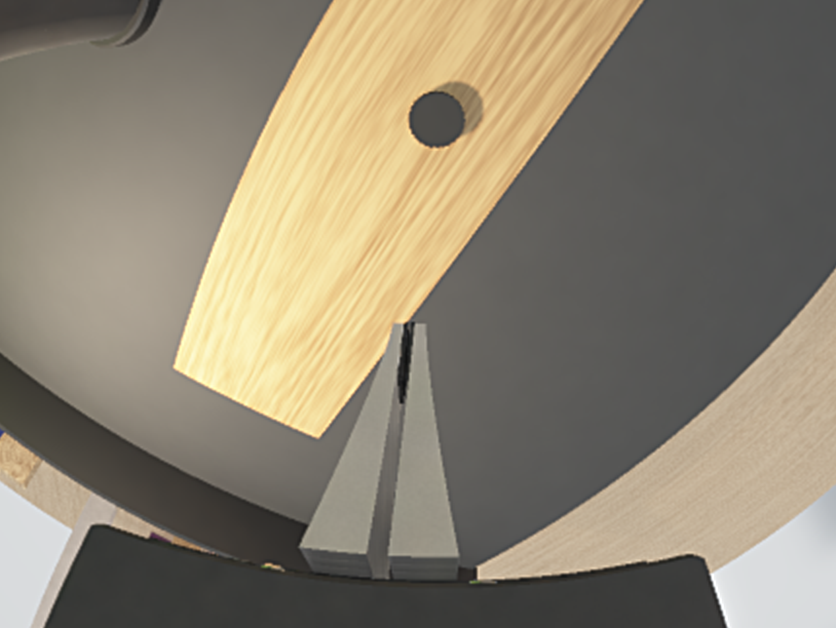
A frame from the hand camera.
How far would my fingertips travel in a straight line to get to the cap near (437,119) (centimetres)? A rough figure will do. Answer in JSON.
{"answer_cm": 23}
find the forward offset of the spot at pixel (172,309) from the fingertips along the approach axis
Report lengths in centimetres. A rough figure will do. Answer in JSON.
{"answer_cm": 23}
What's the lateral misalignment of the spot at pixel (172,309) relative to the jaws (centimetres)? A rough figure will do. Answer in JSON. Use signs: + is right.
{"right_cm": -28}
